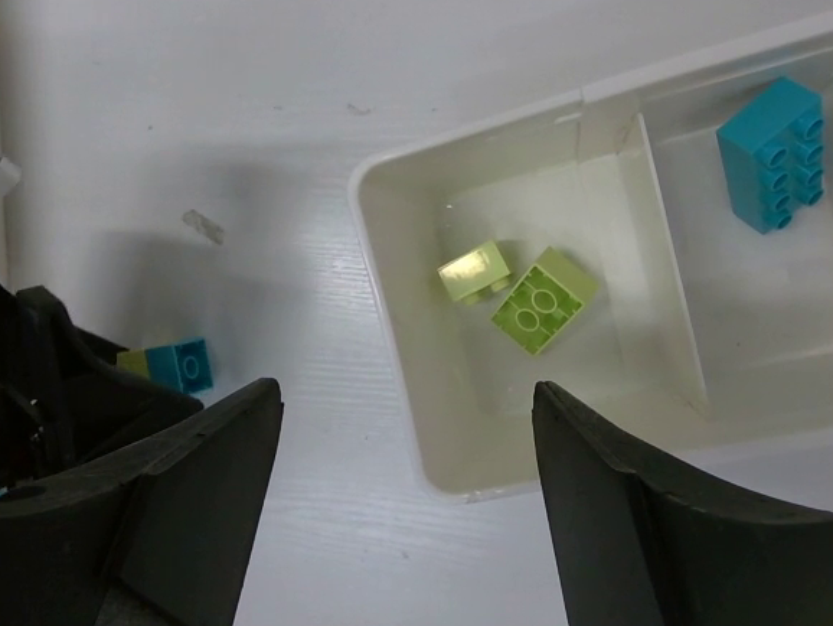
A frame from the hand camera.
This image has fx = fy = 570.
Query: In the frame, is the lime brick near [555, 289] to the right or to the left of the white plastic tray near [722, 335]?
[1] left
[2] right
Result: 1
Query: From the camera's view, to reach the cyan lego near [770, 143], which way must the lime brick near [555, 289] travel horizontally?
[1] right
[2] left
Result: 1
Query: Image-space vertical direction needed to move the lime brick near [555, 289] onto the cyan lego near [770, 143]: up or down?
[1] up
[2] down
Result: 1
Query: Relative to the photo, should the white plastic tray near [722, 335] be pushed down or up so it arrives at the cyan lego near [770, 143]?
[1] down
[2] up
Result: 2
